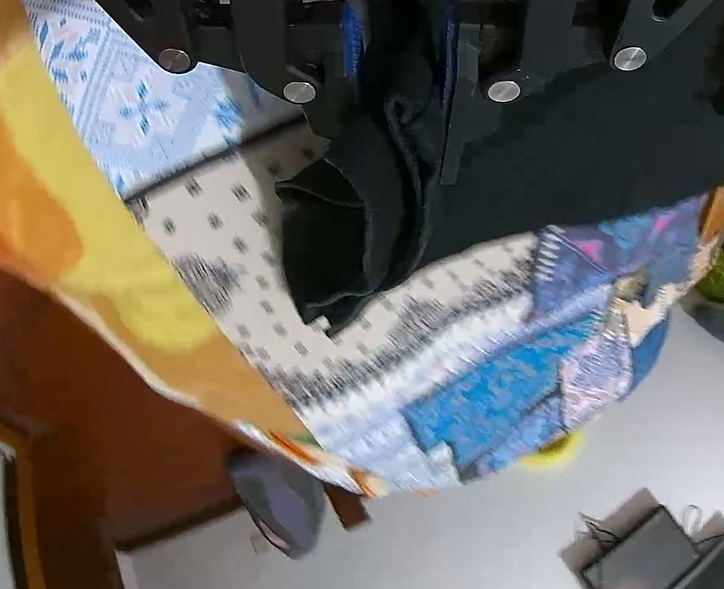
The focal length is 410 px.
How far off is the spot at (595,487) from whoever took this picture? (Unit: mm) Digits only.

1241

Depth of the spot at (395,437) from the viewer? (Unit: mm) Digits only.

455

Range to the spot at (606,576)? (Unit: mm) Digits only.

980

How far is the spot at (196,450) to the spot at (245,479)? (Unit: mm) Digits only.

205

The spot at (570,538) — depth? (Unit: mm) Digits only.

1169

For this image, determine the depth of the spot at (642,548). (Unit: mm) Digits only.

979

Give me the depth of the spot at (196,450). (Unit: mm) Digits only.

1324

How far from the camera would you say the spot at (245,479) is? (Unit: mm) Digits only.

1354

